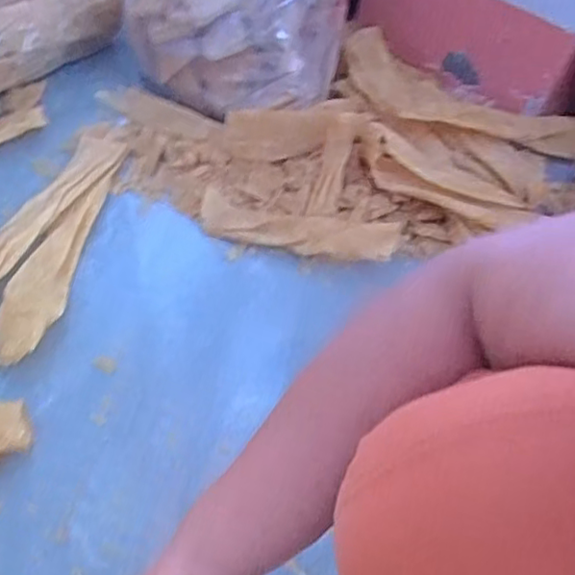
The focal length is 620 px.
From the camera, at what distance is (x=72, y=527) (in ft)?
2.022

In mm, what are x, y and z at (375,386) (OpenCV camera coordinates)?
(44, 50, 316)

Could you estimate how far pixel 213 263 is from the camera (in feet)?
2.771

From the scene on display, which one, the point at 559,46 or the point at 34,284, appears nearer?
the point at 34,284

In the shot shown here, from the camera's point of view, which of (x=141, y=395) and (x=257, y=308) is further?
(x=257, y=308)

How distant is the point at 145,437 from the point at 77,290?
23.7 centimetres

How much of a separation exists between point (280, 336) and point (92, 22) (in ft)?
2.262

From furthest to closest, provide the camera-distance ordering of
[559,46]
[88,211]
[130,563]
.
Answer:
[559,46] > [88,211] > [130,563]

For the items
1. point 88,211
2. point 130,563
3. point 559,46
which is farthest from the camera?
point 559,46

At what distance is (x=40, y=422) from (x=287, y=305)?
33.4 cm

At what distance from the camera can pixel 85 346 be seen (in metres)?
0.751

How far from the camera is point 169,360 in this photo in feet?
2.485

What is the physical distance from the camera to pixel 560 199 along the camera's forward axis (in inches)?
38.63

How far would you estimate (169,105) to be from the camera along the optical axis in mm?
1004

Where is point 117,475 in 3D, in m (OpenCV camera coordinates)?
(-0.186, 0.205, 0.656)

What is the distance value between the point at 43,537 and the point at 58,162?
0.590 metres

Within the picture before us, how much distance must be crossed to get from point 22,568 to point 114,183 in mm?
556

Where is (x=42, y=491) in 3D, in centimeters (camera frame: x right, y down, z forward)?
(-26.1, 21.8, 63.2)

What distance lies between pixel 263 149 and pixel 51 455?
1.734ft

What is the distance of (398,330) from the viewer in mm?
319

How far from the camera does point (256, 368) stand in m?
0.753

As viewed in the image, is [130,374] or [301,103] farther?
[301,103]

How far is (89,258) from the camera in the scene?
84.8 centimetres
